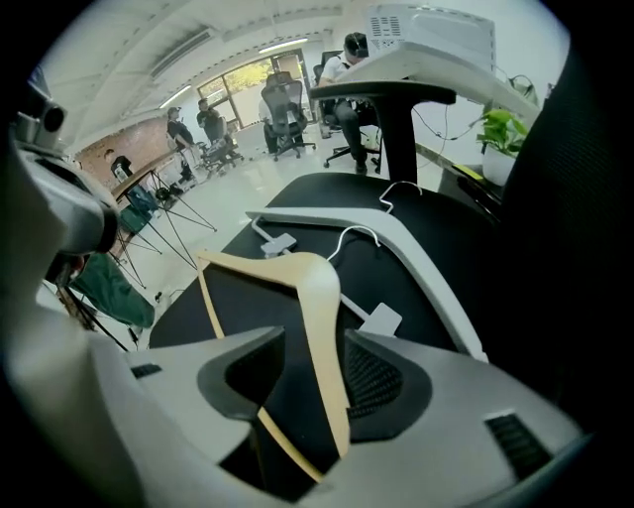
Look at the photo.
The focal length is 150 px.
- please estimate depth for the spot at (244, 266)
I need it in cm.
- About 18.3 cm.
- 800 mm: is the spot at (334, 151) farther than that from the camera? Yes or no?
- Yes.
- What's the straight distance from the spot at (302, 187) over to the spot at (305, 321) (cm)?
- About 26.6 cm.
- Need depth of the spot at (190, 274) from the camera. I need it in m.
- About 1.059 m.
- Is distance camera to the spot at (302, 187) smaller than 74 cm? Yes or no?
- Yes.
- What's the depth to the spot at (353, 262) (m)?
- About 0.173 m.
